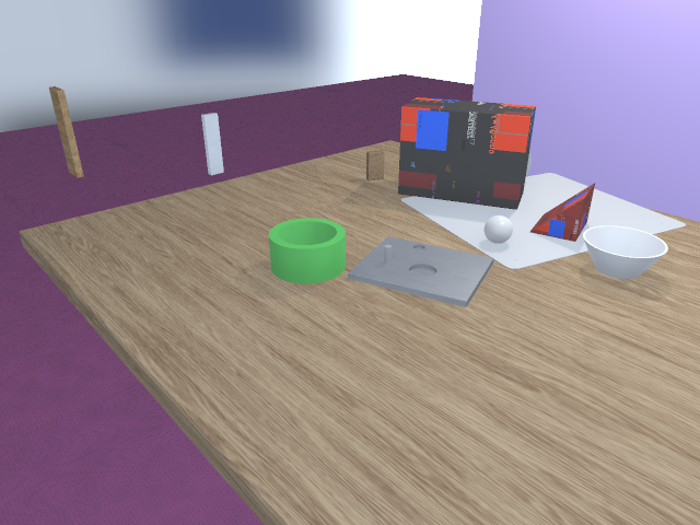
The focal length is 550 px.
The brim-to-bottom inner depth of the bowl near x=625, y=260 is 3.7 centimeters.
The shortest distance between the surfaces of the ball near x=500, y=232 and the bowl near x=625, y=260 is 9.3 centimeters.
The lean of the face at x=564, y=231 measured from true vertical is 0°.
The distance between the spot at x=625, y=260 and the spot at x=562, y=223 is 14.1 centimeters.
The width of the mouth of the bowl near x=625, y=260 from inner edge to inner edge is 9.3 centimeters.
